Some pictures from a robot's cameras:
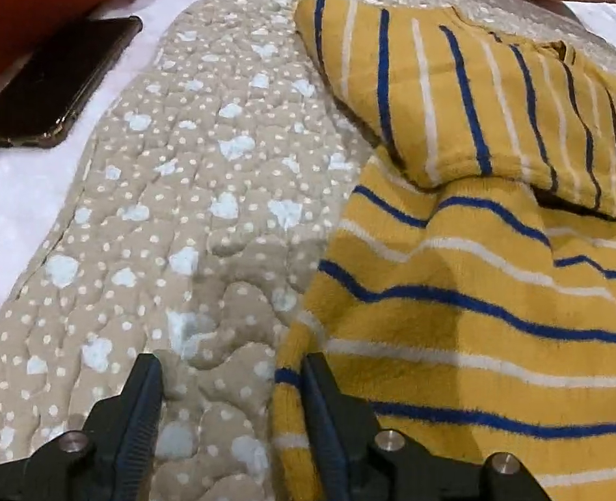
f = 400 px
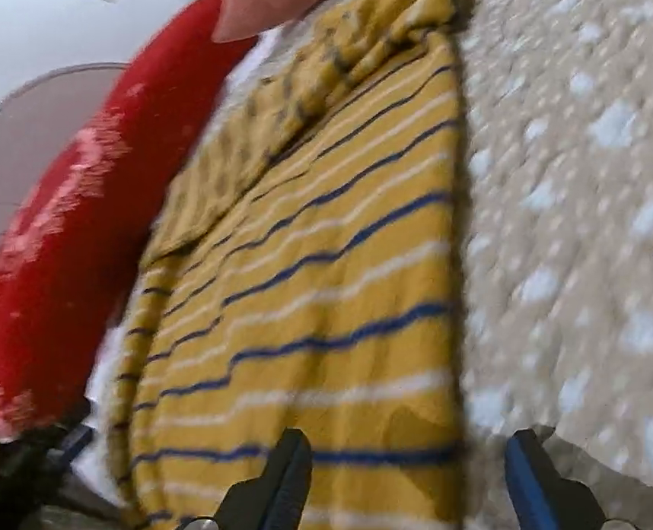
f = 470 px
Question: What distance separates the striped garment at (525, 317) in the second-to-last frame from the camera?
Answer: Approx. 137 millimeters

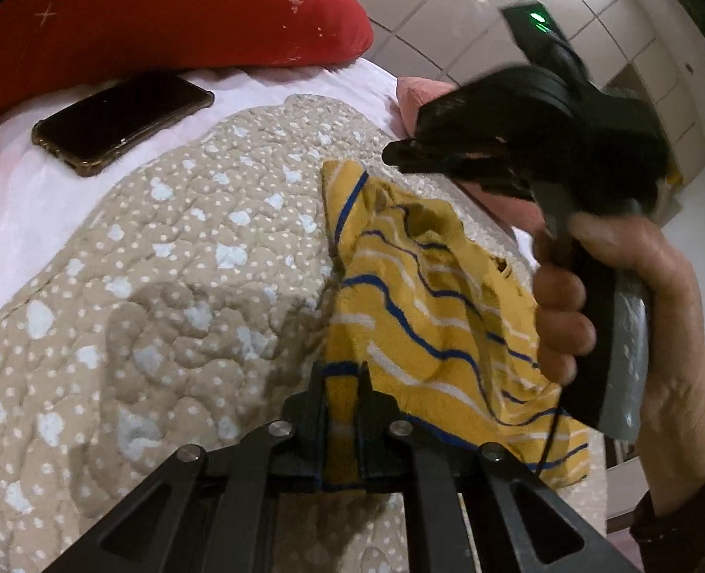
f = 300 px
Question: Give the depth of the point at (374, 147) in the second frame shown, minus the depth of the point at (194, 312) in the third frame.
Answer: 109 millimeters

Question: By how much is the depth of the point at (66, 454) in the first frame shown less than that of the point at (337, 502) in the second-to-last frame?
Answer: 78 millimeters

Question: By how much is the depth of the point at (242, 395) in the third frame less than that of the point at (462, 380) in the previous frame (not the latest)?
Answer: 24 millimeters

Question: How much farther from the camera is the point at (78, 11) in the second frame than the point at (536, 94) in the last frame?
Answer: 1660 millimeters

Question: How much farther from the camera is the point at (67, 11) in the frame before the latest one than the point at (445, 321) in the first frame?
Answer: 1571 millimeters

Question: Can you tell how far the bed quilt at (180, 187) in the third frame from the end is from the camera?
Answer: Approx. 164 millimeters

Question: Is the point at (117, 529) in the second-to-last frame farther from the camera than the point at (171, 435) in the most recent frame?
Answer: Yes

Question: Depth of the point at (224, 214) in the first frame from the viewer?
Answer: Approx. 157 millimeters

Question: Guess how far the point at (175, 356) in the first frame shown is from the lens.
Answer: Approx. 120 millimeters

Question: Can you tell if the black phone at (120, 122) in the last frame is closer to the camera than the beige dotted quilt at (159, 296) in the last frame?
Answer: No

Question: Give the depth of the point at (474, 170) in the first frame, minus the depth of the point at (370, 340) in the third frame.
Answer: 28 millimeters

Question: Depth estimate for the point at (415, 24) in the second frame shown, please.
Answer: Approx. 232 millimeters

